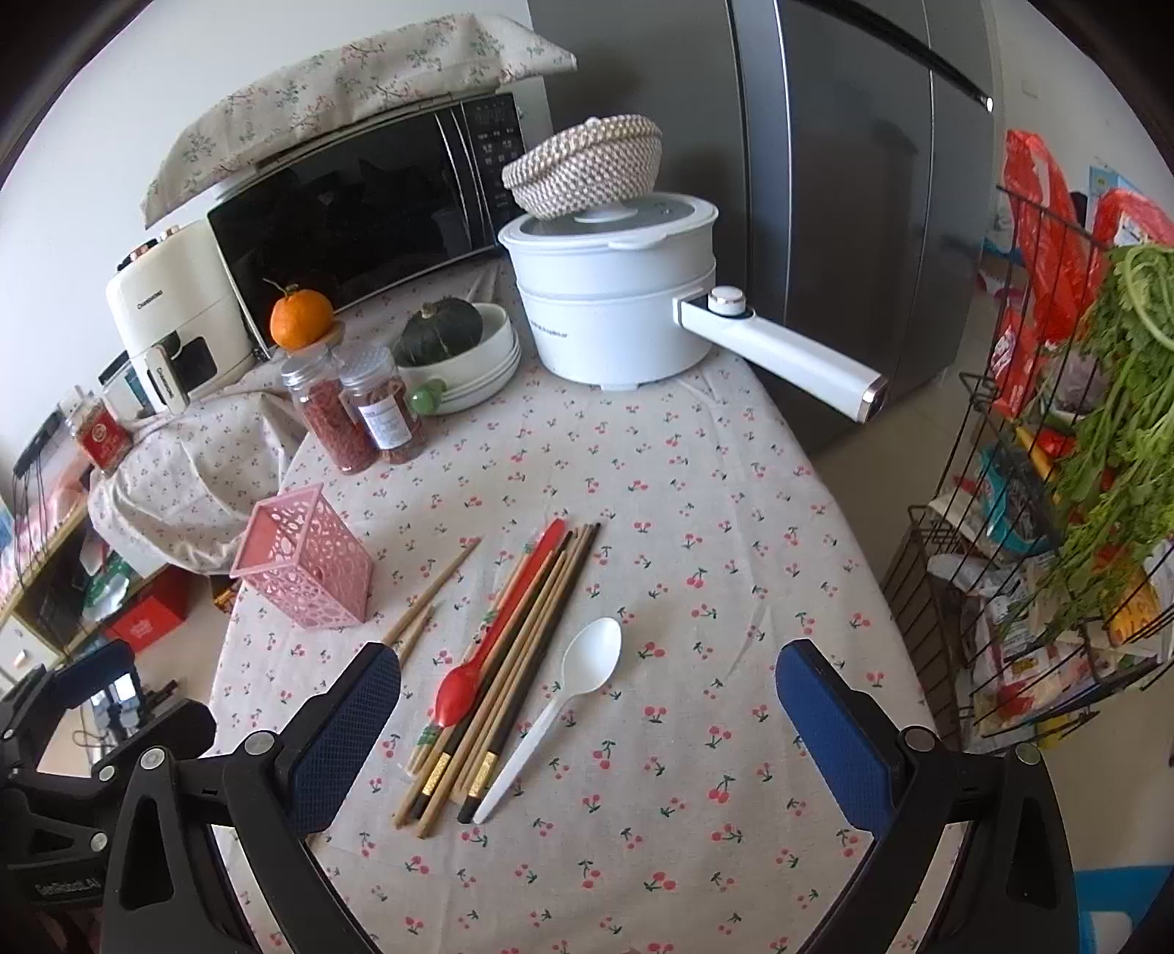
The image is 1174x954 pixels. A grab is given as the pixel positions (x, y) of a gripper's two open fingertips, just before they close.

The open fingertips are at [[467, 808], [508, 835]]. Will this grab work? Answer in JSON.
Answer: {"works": false, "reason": "misses"}

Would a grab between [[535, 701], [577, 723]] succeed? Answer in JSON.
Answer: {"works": true}

